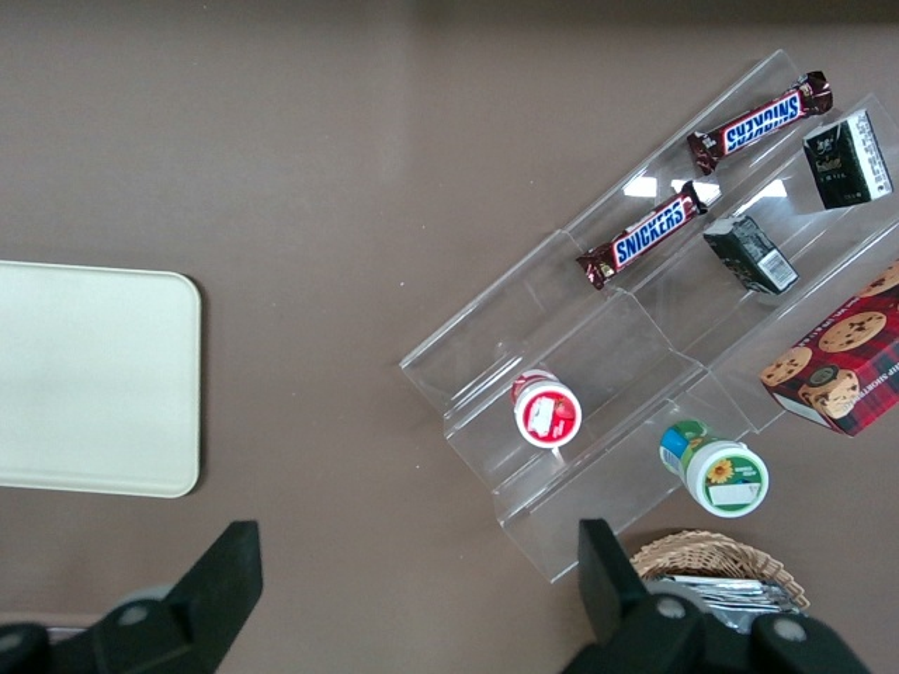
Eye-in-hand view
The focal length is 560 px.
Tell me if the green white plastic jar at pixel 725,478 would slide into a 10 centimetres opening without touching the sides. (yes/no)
yes
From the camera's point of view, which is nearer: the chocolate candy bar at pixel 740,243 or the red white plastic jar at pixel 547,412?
the red white plastic jar
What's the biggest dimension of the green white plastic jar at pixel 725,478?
8.2 centimetres
